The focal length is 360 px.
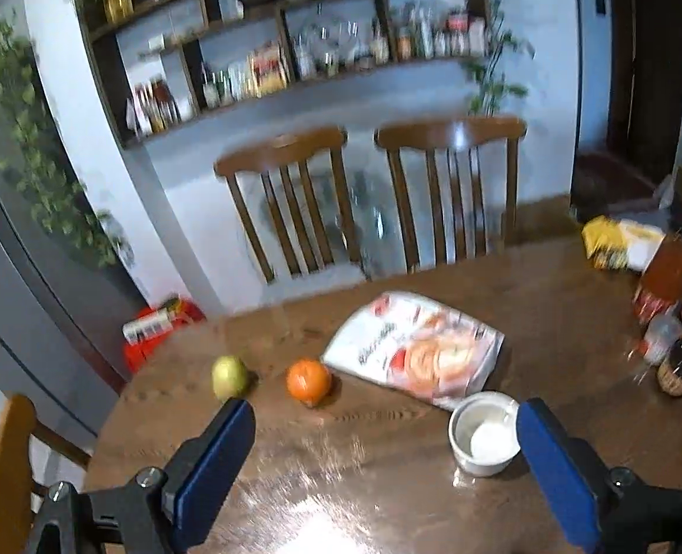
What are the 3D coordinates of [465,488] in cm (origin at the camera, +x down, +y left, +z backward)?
(23.6, -13.3, -33.4)

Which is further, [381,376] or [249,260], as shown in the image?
[249,260]

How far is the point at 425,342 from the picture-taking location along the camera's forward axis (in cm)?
45.0

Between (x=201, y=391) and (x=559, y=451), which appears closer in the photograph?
(x=559, y=451)

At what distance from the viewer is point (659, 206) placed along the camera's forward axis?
6.186 ft

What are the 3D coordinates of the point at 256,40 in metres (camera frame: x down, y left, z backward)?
(-0.807, 0.314, -1.024)

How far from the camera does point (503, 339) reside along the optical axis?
480 mm

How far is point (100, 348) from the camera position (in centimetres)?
112.4

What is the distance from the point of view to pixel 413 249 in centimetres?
113.2

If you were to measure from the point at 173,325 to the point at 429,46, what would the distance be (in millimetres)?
1274

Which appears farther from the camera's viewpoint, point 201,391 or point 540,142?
point 540,142

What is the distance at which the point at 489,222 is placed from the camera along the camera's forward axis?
1.506 m

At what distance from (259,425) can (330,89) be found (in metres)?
1.112

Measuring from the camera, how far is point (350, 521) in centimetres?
33.9

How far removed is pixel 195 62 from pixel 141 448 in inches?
43.23

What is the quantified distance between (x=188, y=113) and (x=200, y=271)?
2.411 ft

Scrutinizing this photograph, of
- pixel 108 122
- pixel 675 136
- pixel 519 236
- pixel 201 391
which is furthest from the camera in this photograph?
pixel 675 136

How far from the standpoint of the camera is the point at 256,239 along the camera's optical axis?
48.96 inches

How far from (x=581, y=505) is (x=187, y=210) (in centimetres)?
155.7

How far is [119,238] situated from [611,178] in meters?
3.291

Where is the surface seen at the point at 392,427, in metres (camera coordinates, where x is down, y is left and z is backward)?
(0.189, -0.062, -0.421)

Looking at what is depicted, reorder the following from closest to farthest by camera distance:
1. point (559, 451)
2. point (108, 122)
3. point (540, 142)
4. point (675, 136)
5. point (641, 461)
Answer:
point (559, 451) < point (641, 461) < point (108, 122) < point (540, 142) < point (675, 136)

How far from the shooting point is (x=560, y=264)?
0.568m
